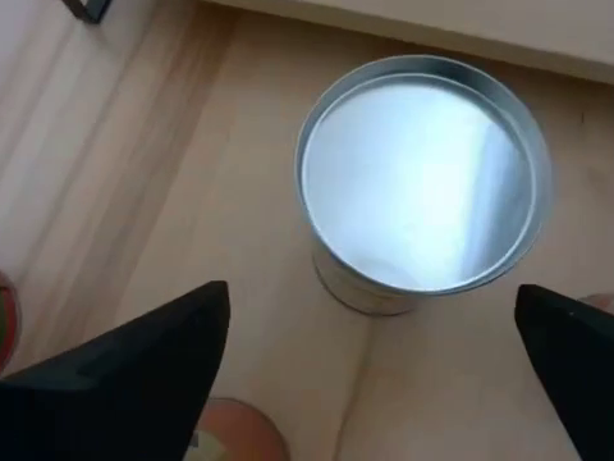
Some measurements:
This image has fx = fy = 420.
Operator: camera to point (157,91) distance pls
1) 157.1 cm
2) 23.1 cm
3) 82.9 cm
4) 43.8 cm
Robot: 2)
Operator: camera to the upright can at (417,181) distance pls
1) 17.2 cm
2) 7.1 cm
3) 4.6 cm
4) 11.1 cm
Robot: 4)
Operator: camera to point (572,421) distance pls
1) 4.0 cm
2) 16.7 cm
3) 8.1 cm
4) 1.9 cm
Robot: 3)
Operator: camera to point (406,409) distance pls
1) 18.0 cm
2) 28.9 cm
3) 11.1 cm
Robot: 1)
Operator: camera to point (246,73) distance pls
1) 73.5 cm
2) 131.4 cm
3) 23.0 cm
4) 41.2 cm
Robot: 3)
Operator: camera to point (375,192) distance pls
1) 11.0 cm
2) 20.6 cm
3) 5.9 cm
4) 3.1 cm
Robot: 1)
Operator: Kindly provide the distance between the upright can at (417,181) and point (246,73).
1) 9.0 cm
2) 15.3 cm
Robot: 2)
